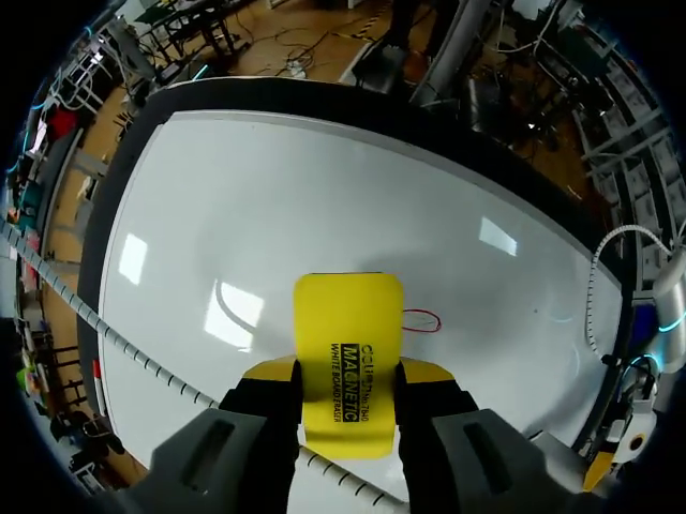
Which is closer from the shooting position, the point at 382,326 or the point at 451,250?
the point at 382,326

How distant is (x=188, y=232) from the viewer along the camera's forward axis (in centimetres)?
17.9

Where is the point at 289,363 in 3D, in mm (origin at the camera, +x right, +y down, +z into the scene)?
(-25, 43, 87)

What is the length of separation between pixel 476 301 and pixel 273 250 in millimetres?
183

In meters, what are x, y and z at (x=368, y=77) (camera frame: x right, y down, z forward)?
(0.077, -0.742, 0.681)

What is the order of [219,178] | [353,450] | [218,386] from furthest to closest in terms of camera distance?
[219,178] > [218,386] > [353,450]

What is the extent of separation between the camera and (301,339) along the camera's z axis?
0.091 metres

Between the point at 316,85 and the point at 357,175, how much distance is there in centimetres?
13.6

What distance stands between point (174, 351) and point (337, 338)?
0.197 m

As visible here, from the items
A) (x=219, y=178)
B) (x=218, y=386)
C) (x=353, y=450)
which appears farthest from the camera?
(x=219, y=178)

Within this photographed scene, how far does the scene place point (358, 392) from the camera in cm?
8.8

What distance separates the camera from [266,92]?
0.647 ft

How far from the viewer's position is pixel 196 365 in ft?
0.542

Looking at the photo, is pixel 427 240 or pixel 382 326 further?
pixel 427 240

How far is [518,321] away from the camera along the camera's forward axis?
17.8 cm

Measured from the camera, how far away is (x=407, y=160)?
0.190 m

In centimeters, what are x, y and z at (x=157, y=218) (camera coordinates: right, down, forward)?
(-21.1, -4.8, 17.9)

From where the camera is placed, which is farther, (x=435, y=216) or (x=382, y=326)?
(x=435, y=216)

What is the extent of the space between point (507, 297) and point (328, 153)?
21.9 cm

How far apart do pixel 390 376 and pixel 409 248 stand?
11.6 cm

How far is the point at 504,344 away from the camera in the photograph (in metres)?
0.175

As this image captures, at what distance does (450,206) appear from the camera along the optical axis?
187 millimetres

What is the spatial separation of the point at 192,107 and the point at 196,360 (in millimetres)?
312
